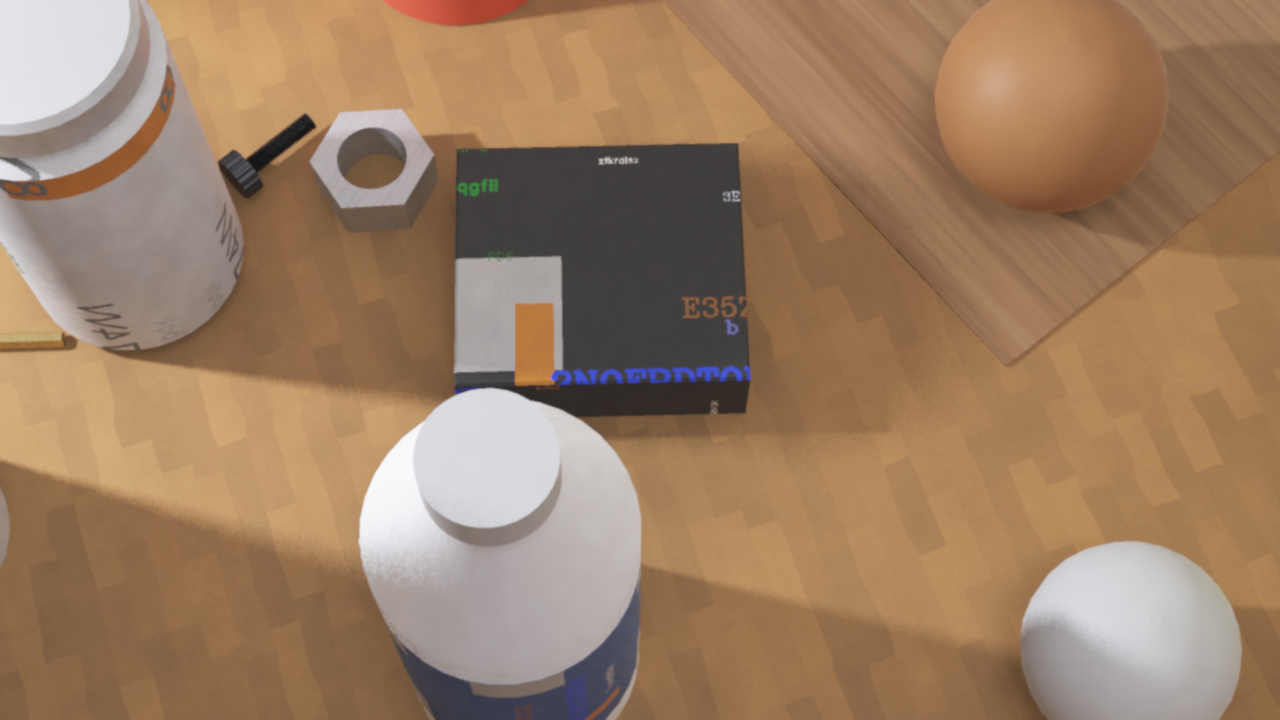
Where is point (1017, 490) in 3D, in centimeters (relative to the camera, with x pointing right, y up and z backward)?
(10.8, -3.7, -57.3)

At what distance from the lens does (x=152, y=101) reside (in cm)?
49.0

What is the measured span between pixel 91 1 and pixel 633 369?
175mm

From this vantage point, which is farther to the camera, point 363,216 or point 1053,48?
point 363,216

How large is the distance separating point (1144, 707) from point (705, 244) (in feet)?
0.58

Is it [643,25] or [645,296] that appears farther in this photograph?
[643,25]

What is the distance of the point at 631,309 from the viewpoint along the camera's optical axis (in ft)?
1.85

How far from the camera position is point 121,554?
56.4 cm

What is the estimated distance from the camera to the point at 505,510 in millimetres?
401

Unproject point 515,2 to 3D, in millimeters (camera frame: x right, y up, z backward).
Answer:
(-39, 113, -629)

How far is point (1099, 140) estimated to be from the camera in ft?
1.82

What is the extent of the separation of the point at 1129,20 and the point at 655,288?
15.3 centimetres

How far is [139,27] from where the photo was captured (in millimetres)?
478

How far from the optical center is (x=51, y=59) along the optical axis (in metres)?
0.47

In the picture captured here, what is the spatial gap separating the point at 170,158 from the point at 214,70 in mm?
120

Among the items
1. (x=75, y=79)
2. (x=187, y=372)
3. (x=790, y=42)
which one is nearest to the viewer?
(x=75, y=79)

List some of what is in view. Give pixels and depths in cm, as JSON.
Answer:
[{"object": "ball", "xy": [1051, 101], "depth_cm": 55.0}, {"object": "bolt", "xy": [262, 156], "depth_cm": 60.2}]

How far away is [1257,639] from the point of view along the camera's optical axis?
1.826ft
